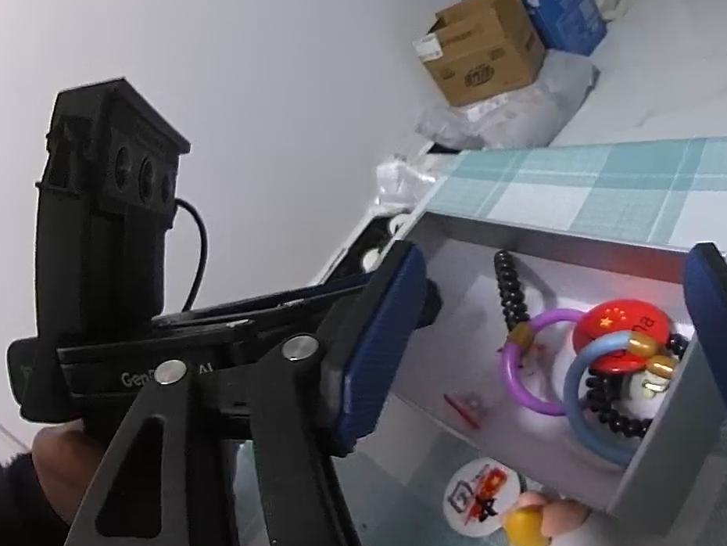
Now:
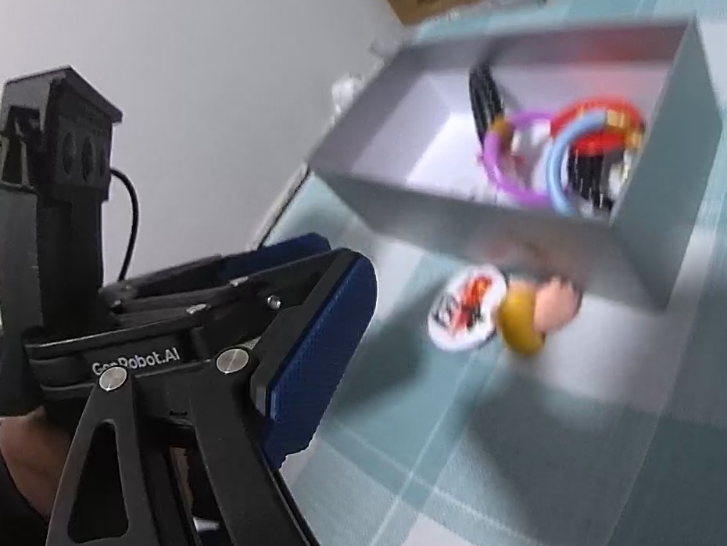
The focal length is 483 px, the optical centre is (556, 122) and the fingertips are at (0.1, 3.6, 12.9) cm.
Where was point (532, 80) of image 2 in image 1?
[557, 269]
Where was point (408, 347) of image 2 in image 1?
[422, 522]
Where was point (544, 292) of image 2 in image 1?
[554, 502]
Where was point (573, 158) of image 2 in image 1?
[592, 375]
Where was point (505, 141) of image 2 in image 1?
[525, 348]
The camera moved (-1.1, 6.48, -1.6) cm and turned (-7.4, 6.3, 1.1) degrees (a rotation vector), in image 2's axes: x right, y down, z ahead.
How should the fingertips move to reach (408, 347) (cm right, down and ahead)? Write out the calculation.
Match in image 1: (422, 522)
Lens distortion: too large to triangulate
Estimated depth ≈ 19.7 cm
Right of the camera ≈ -6.8 cm
Down from the camera ≈ 10.3 cm
Offset = (right, down, depth) − fingertips = (-6.8, 10.3, 19.7) − (0.1, 3.6, 12.9) = (-6.9, 6.7, 6.8) cm
Between the fingers? no
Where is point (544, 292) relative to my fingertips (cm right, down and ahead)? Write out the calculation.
Match in image 1: (554, 502)
Lens distortion: too large to triangulate
Estimated depth ≈ 17.2 cm
Right of the camera ≈ -0.4 cm
Down from the camera ≈ 6.3 cm
Offset = (right, down, depth) − fingertips = (-0.4, 6.3, 17.2) − (0.1, 3.6, 12.9) = (-0.5, 2.7, 4.3) cm
Between the fingers? no
